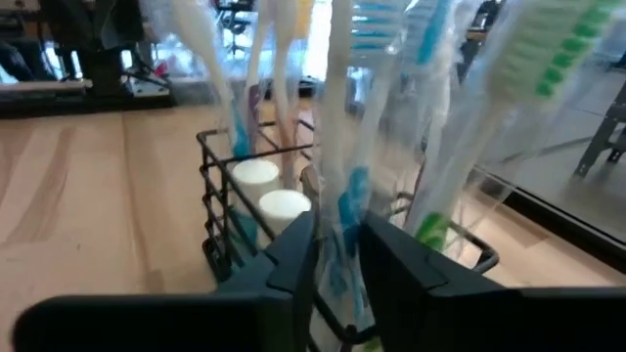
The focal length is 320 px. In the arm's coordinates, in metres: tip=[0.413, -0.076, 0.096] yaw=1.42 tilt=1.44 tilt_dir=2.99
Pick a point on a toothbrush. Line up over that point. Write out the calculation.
Toothbrush: at (553, 33)
Spot straight below the gripper: (341, 226)
Offset right in the image: about 0.044 m
Offset up in the image: about -0.005 m (as if seen from straight overhead; perspective puts the point's pixel above the landing spot)
Image right, in the arm's axes = (cos(yaw), sin(yaw)) = (cos(1.42), sin(1.42)) = (0.150, 0.989)
Image up, in the arm's axes = (-sin(yaw), cos(yaw)) = (-0.989, 0.150)
Move = offset right * image right + offset up * image up = 0.044 * (0.150, 0.989) + (-0.005) * (-0.989, 0.150) = (0.012, 0.043) m
New position = tip + move = (0.413, -0.076) + (0.012, 0.043) = (0.425, -0.033) m
Length of the move = sqrt(0.012^2 + 0.043^2) = 0.045 m
Lined up already (within 0.02 m)? 0.045 >= 0.02, so no
